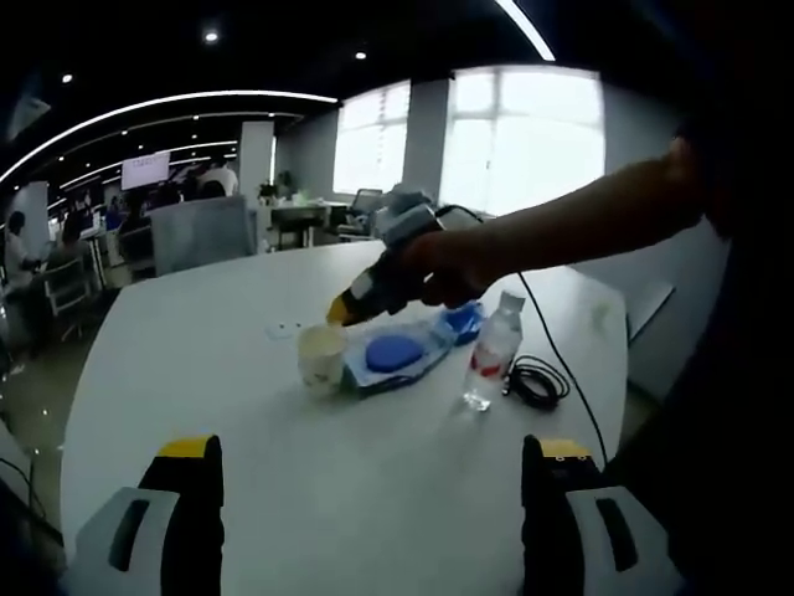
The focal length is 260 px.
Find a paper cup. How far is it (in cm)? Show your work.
Location: (320, 342)
Opposite edges: (299, 360), (343, 360)
Size in pixels = 343 - 299 = 44 px
True size: about 5.4 cm
Depth = focal length * true size / size in pixels = 260 * 5.4 / 44 = 31.9 cm
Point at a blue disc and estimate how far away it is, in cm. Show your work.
Location: (390, 353)
Opposite edges: (366, 353), (423, 353)
Size in pixels = 423 - 366 = 57 px
True size: about 9.3 cm
Depth = focal length * true size / size in pixels = 260 * 9.3 / 57 = 42.4 cm
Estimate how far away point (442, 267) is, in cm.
25.3
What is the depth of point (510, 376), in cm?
39.7
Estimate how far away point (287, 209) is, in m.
2.713
